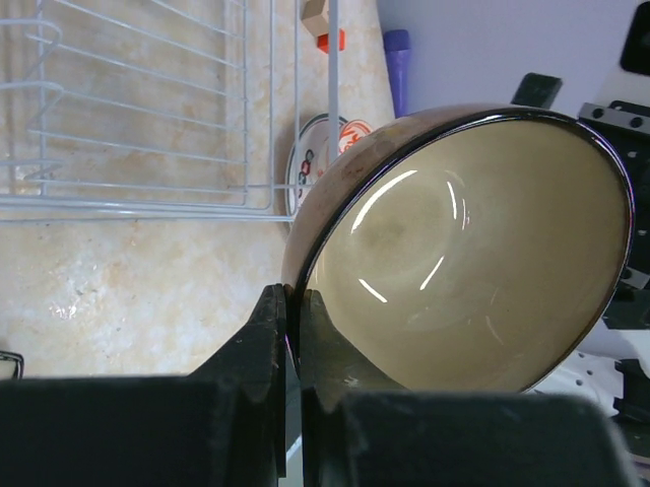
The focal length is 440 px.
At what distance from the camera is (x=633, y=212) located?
0.521 feet

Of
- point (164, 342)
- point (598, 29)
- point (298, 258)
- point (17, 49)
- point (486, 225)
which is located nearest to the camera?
point (298, 258)

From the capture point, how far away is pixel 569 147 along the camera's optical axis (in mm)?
149

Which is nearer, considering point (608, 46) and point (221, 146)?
point (221, 146)

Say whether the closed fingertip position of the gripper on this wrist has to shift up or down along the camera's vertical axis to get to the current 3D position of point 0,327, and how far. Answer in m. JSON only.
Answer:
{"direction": "down", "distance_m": 0.037}

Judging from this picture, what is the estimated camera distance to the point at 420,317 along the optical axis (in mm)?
188

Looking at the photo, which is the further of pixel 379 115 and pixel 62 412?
pixel 379 115

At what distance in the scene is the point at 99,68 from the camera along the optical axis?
1.062 feet

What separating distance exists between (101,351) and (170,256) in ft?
0.320

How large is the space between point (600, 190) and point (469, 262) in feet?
0.174

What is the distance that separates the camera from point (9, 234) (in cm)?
27.7

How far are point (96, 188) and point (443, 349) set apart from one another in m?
0.279

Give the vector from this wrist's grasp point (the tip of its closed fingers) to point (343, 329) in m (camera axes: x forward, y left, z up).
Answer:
(0.024, -0.018, -0.014)

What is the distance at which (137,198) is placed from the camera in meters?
0.356

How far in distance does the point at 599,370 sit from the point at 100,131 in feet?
1.879

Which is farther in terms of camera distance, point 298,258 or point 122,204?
point 122,204

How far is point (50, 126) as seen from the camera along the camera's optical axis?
0.296m

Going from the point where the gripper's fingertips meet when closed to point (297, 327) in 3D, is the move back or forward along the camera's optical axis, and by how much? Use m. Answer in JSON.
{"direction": "back", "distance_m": 0.024}

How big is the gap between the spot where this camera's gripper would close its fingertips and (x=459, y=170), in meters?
0.080

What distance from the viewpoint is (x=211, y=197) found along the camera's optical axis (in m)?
0.424

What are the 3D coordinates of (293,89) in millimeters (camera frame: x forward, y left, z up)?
(521, 39, 183)

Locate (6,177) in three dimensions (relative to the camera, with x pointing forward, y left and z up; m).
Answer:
(0.275, 0.212, 0.044)

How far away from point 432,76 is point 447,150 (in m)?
0.656

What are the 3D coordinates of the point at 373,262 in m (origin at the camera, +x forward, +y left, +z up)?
(0.179, -0.019, -0.008)

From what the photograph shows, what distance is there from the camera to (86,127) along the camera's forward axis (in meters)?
0.318

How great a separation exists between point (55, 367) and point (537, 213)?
1.062 feet

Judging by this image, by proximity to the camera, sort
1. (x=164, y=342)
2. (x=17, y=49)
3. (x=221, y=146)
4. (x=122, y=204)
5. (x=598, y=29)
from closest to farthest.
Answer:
(x=17, y=49) < (x=122, y=204) < (x=164, y=342) < (x=221, y=146) < (x=598, y=29)
